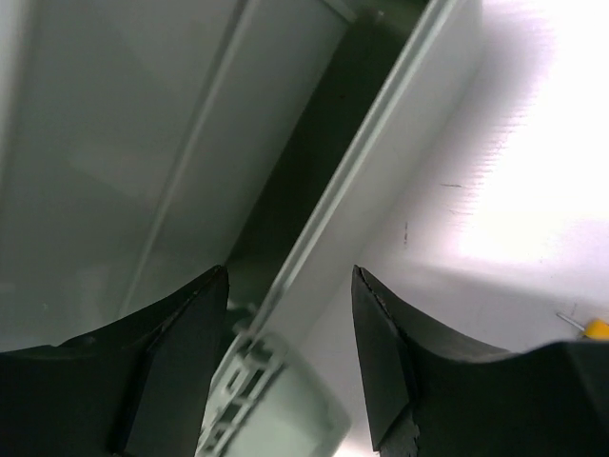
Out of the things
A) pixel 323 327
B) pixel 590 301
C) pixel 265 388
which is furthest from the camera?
pixel 323 327

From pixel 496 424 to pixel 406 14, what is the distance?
198 mm

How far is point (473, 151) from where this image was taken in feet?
0.653

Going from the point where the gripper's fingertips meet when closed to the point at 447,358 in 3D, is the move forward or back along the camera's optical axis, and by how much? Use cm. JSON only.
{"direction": "back", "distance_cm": 9.0}

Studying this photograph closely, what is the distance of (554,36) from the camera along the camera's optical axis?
0.576ft

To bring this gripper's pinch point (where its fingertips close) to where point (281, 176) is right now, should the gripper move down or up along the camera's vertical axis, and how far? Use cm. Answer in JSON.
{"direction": "up", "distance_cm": 5.2}

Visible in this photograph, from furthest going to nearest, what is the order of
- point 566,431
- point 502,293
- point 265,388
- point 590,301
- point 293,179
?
point 293,179 → point 502,293 → point 590,301 → point 265,388 → point 566,431

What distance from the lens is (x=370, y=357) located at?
0.356 feet

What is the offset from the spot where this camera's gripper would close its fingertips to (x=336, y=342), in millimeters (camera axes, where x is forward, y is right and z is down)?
(107, 28, 58)

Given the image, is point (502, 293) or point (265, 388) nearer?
point (265, 388)

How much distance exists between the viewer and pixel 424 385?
61 millimetres

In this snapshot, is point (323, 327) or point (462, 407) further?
point (323, 327)

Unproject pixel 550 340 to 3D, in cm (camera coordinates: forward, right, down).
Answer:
(18.5, 12.4, 5.3)

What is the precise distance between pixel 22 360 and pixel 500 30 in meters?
0.229

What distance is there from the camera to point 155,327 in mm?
85

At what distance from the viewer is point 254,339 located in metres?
0.142

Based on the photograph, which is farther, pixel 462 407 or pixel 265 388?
pixel 265 388

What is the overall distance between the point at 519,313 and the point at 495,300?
13 millimetres

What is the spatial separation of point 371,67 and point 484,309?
5.67 inches

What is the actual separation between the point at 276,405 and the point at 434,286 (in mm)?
116

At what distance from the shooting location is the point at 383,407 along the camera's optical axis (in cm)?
9.2

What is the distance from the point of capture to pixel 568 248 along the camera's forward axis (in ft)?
0.585

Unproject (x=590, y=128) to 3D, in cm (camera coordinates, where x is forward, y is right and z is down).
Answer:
(17.0, 13.2, -4.9)

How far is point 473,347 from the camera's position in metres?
0.071

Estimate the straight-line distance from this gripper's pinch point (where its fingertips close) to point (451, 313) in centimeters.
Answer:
11.3

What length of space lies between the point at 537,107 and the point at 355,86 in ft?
0.298

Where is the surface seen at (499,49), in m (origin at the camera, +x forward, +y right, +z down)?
(0.189, 0.099, -0.095)
